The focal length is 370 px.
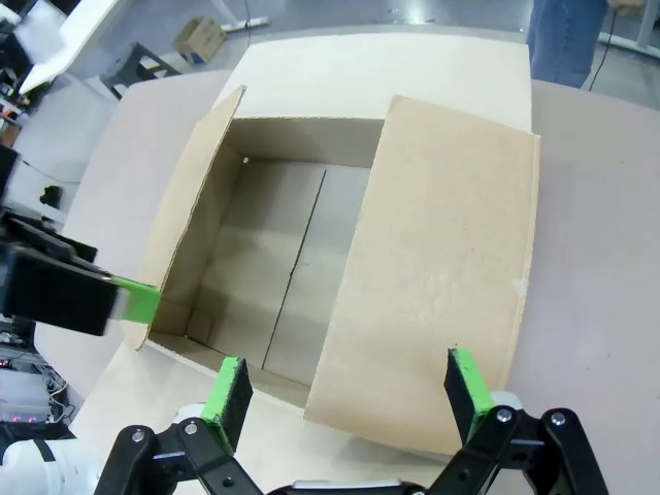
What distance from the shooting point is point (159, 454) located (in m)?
0.09

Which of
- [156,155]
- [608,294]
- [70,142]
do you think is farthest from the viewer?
[70,142]

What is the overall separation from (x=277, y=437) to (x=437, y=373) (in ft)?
0.42

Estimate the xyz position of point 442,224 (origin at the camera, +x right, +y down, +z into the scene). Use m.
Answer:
(0.074, -0.021, 0.239)

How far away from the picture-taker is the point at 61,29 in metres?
1.22

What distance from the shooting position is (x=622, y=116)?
321 mm

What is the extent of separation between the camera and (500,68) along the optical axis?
0.29 m

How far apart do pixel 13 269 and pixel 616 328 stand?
0.43m

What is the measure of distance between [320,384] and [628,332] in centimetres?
29.6

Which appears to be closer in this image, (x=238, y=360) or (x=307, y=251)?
(x=238, y=360)

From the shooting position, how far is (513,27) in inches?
51.83

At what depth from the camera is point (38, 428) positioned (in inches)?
55.22

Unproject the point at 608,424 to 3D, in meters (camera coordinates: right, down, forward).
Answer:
(0.261, 0.158, 0.254)

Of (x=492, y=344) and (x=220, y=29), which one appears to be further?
(x=220, y=29)

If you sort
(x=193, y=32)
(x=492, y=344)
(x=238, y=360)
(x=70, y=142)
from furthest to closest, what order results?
(x=70, y=142) > (x=193, y=32) > (x=492, y=344) > (x=238, y=360)

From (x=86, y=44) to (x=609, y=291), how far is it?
1566mm

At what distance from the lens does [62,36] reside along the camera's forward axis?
1141 mm

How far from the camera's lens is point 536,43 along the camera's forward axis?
0.79 meters

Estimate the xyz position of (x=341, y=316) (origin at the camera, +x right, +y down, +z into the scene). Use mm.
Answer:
(7, 37, 232)

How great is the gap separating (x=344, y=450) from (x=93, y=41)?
1497 mm

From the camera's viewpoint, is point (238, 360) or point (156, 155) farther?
point (156, 155)

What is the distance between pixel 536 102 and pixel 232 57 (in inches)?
78.46

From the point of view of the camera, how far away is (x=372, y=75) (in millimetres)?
333
